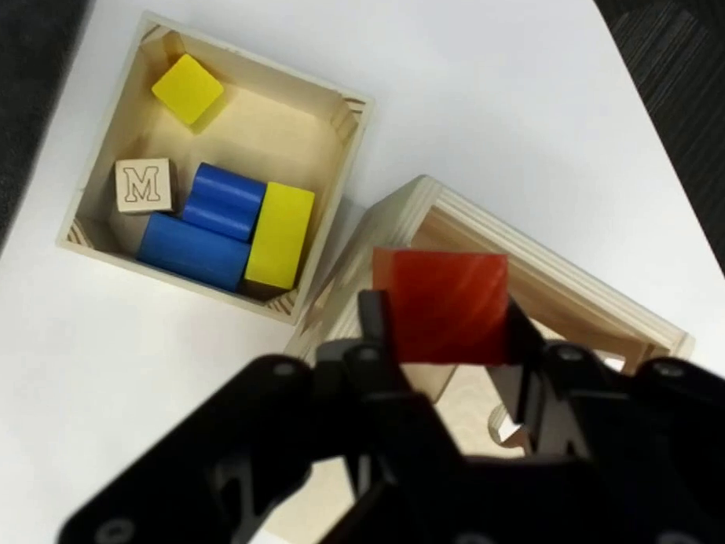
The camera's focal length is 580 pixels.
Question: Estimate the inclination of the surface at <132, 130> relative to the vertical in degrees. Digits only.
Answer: 4

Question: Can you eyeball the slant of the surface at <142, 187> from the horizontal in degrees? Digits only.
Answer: 3

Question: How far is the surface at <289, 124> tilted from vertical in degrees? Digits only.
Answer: 88

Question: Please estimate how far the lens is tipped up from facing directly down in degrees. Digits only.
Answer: 10

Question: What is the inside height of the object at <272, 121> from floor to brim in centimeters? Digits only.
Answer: 6.0

